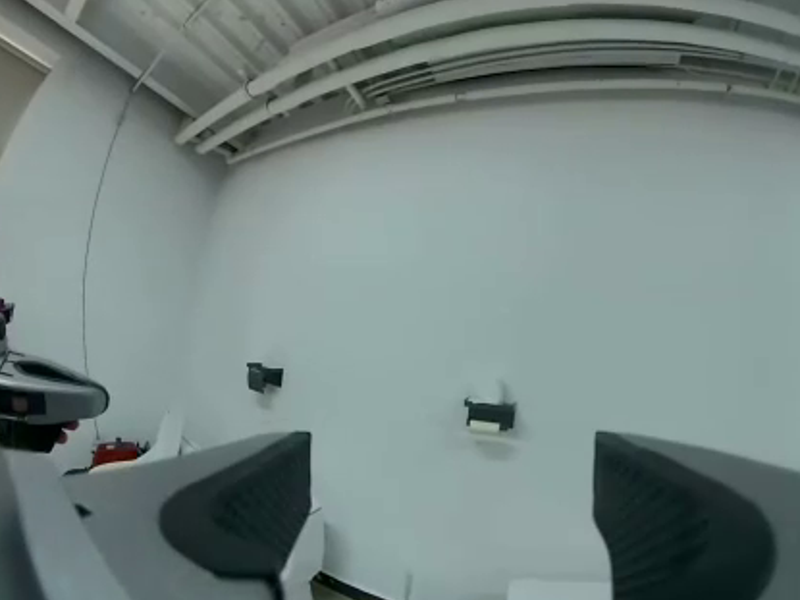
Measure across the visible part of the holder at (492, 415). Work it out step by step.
Real size ≈ 16.1 cm
Edge pixels: (468, 415), (516, 419)
Size in pixels = sqrt((516 - 468)^2 + (419 - 415)^2) = 48 px
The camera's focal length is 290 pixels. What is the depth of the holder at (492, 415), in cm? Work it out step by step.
Depth = focal length * real size / size in pixels = 290 * 16.1 / 48 = 97.3 cm
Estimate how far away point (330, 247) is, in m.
1.39
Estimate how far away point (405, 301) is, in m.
1.18
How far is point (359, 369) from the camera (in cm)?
118.0
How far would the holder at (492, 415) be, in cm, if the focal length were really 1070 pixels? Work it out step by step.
Depth = focal length * real size / size in pixels = 1070 * 16.1 / 48 = 358.9 cm
